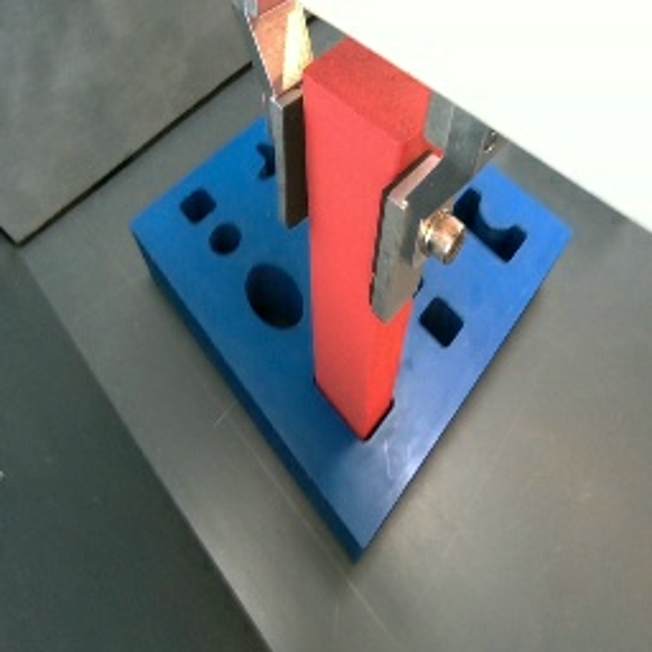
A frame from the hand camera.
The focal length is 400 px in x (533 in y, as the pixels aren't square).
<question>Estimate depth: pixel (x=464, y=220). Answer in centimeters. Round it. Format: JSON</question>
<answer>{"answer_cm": 32}</answer>
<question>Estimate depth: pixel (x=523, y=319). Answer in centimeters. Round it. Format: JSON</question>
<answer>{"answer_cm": 32}</answer>
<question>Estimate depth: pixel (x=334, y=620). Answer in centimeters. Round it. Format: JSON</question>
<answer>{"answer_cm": 23}</answer>
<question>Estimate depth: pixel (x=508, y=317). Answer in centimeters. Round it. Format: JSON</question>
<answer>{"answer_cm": 26}</answer>
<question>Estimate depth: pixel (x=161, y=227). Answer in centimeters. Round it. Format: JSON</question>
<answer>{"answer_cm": 28}</answer>
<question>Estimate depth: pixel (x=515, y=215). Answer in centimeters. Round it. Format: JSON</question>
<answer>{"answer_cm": 29}</answer>
